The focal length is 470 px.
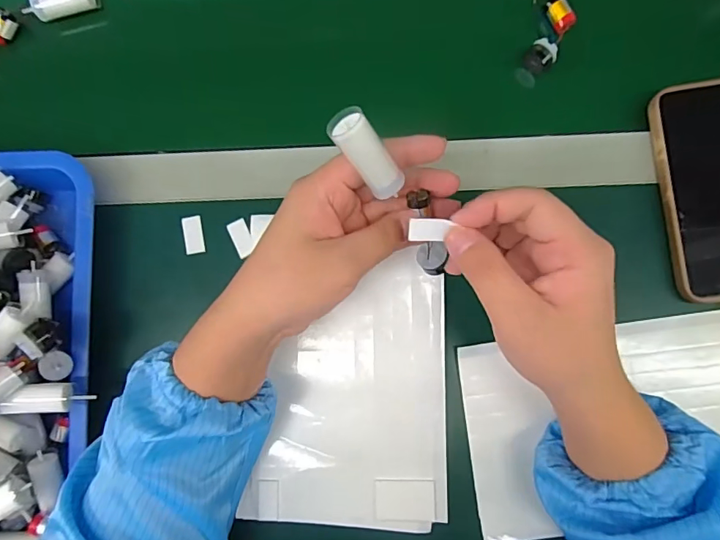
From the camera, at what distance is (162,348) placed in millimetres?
313

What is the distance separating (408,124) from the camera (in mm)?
640

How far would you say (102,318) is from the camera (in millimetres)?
360

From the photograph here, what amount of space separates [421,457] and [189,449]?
17.4 centimetres

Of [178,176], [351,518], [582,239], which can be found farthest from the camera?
[178,176]

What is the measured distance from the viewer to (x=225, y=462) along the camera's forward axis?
304mm

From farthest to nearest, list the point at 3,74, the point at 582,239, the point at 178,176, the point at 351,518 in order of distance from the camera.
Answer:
1. the point at 3,74
2. the point at 178,176
3. the point at 351,518
4. the point at 582,239

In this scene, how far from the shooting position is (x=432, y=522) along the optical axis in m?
0.345

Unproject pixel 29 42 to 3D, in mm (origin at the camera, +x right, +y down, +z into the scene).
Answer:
(-304, -207, 442)

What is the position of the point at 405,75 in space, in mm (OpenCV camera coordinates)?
(57, -245, 620)

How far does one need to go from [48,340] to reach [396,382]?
246mm

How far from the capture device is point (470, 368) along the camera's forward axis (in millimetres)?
359

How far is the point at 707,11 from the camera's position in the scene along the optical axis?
0.416 metres

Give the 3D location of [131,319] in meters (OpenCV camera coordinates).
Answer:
(-0.181, 0.040, 0.368)

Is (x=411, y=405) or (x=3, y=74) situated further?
(x=3, y=74)

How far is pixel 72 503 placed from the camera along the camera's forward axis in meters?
0.284

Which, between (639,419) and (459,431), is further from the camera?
(459,431)

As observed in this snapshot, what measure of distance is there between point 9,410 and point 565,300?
0.370 m

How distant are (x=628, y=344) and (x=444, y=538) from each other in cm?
20.8

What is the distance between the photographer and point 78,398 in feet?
1.109

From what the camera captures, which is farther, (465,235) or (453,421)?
(453,421)

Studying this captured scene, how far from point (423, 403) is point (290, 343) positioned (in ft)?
0.372

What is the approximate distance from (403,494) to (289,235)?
0.726ft
